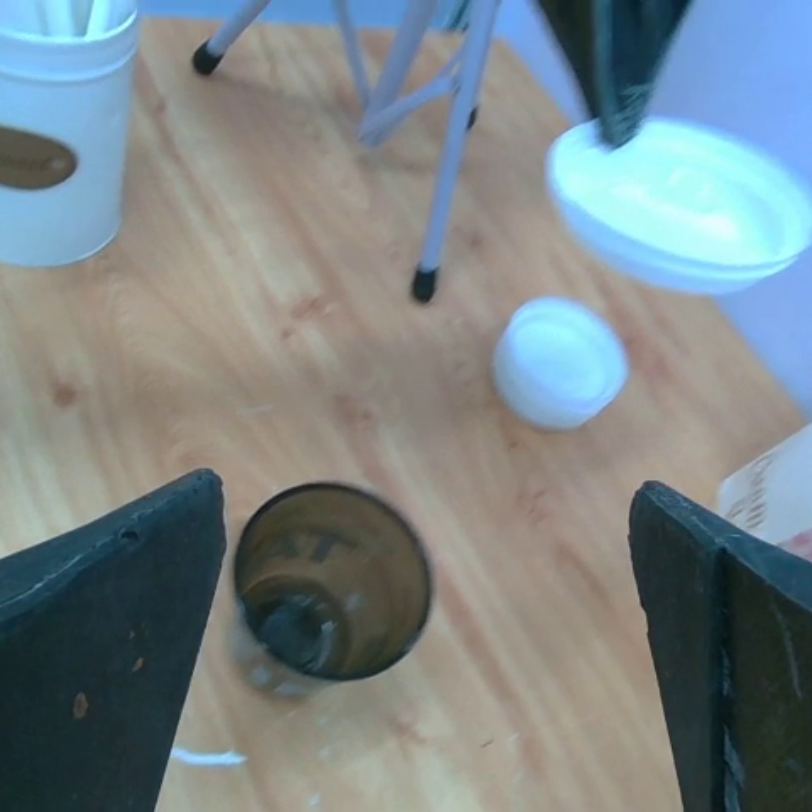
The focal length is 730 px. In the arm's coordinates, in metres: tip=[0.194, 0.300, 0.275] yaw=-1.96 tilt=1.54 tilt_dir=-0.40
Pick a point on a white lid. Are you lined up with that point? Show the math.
White lid: pixel (684, 195)
Spot straight below the gripper: (219, 751)
Gap right in the image ≈ 0.097 m
Gap up in the image ≈ 0.148 m
Image right, in the arm's axes = (cos(yaw), sin(yaw)) = (cos(-1.96), sin(-1.96)) = (-0.379, -0.925)
Image up, in the arm's axes = (-sin(yaw), cos(yaw)) = (0.925, -0.379)
Move = gap right * image right + gap up * image up = 0.097 * (-0.379, -0.925) + 0.148 * (0.925, -0.379) = (0.100, -0.146) m
Target = tip + move = (0.194, 0.300) + (0.100, -0.146) = (0.294, 0.154) m
Length of the move = sqrt(0.100^2 + (-0.146)^2) = 0.177 m
Lined up (within 0.02 m)? 0.177 >= 0.02, so no
